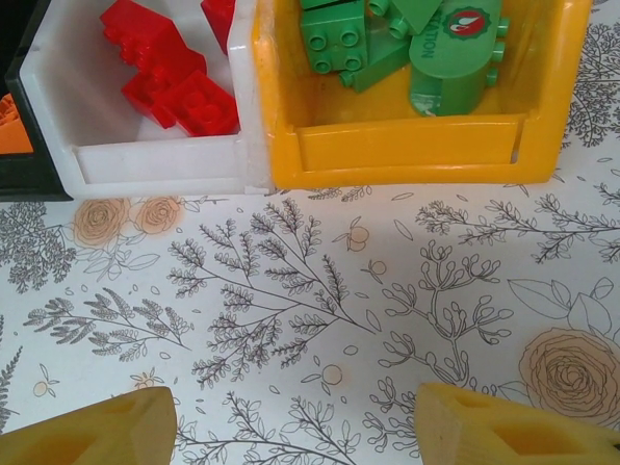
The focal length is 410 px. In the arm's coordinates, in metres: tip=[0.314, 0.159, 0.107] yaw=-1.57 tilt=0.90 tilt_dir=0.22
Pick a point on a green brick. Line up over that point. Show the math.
Green brick: at (332, 28)
Spot straight below the gripper: (350, 418)
Error right in the image ≈ 0.011 m (measured parallel to the ground, though from here the point appears left of the landing spot)
Error up in the image ≈ 0.173 m
Image right, in the arm's axes = (cos(yaw), sin(yaw)) = (cos(-1.57), sin(-1.57)) = (0.001, -1.000)
Image up, in the arm's axes = (-sin(yaw), cos(yaw)) = (1.000, 0.001)
Move = error right × image right + error up × image up = 0.011 × (0.001, -1.000) + 0.173 × (1.000, 0.001) = (0.173, -0.011) m
New position = tip + move = (0.314, 0.159) + (0.173, -0.011) = (0.487, 0.148) m
Distance to move = √(0.173² + (-0.011)²) = 0.173 m
Already lined up (within 0.02 m)? 0.173 ≥ 0.02, so no
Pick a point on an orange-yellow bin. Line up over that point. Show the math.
Orange-yellow bin: at (334, 135)
Spot straight below the gripper: (350, 418)
Error right in the image ≈ 0.008 m (measured parallel to the ground, though from here the point appears left of the landing spot)
Error up in the image ≈ 0.112 m
Image right, in the arm's axes = (cos(yaw), sin(yaw)) = (cos(-1.57), sin(-1.57)) = (0.001, -1.000)
Image up, in the arm's axes = (-sin(yaw), cos(yaw)) = (1.000, 0.001)
Move = error right × image right + error up × image up = 0.008 × (0.001, -1.000) + 0.112 × (1.000, 0.001) = (0.112, -0.008) m
New position = tip + move = (0.314, 0.159) + (0.112, -0.008) = (0.426, 0.151) m
Distance to move = √(0.112² + (-0.008)²) = 0.112 m
Already lined up (within 0.02 m)? 0.112 ≥ 0.02, so no
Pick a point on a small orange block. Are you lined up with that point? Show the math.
Small orange block: at (3, 135)
Spot straight below the gripper: (350, 418)
Error right in the image ≈ -0.193 m
Error up in the image ≈ 0.161 m
Image right, in the arm's axes = (cos(yaw), sin(yaw)) = (cos(-1.57), sin(-1.57)) = (0.001, -1.000)
Image up, in the arm's axes = (-sin(yaw), cos(yaw)) = (1.000, 0.001)
Move = error right × image right + error up × image up = -0.193 × (0.001, -1.000) + 0.161 × (1.000, 0.001) = (0.161, 0.193) m
New position = tip + move = (0.314, 0.159) + (0.161, 0.193) = (0.475, 0.352) m
Distance to move = √(0.161² + 0.193²) = 0.251 m
Lined up (within 0.02 m)? 0.251 ≥ 0.02, so no
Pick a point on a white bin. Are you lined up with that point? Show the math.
White bin: at (110, 153)
Spot straight below the gripper: (350, 418)
Error right in the image ≈ -0.108 m
Error up in the image ≈ 0.127 m
Image right, in the arm's axes = (cos(yaw), sin(yaw)) = (cos(-1.57), sin(-1.57)) = (0.001, -1.000)
Image up, in the arm's axes = (-sin(yaw), cos(yaw)) = (1.000, 0.001)
Move = error right × image right + error up × image up = -0.108 × (0.001, -1.000) + 0.127 × (1.000, 0.001) = (0.127, 0.108) m
New position = tip + move = (0.314, 0.159) + (0.127, 0.108) = (0.441, 0.267) m
Distance to move = √(0.127² + 0.108²) = 0.167 m
Lined up (within 0.02 m)? 0.167 ≥ 0.02, so no
